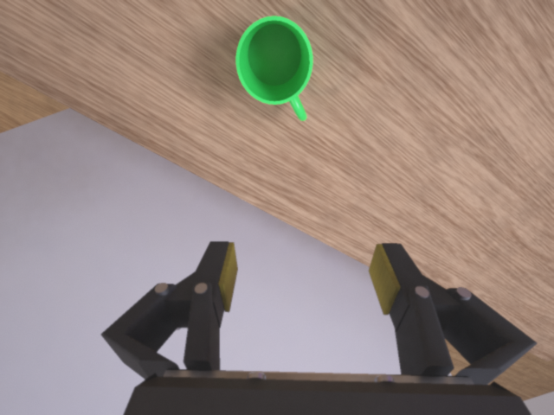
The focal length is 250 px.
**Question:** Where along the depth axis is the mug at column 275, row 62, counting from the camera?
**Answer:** around 32.0 cm

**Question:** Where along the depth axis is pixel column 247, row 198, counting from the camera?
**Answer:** around 44.1 cm

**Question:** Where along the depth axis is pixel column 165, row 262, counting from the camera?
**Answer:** around 62.3 cm

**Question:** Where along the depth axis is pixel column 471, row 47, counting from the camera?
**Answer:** around 31.6 cm

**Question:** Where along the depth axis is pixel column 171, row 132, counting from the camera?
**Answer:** around 37.4 cm

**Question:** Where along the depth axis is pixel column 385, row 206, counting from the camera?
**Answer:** around 45.2 cm

